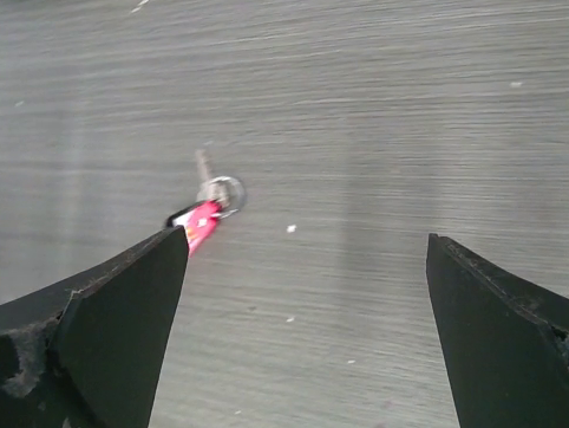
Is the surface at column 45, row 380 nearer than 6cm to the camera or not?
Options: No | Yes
No
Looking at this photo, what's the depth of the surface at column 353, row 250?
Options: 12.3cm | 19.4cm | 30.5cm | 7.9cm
30.5cm
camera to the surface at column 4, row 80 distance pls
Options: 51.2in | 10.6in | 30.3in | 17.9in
17.9in
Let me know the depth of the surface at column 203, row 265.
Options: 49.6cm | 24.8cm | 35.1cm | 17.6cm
35.1cm
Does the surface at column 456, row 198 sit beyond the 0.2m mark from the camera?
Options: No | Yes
Yes
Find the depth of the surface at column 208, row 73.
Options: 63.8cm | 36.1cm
36.1cm
